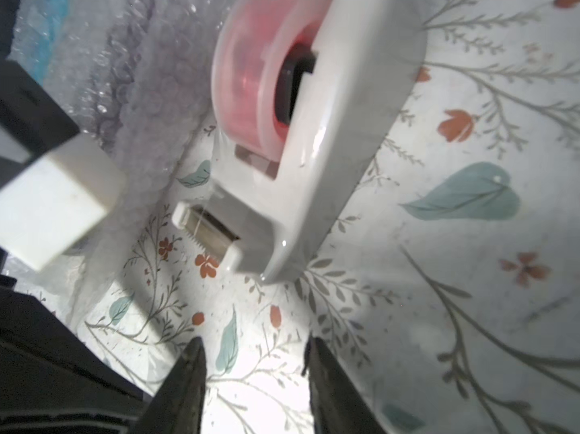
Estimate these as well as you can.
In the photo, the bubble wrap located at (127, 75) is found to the left of the gripper.
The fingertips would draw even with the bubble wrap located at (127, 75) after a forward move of 71 millimetres.
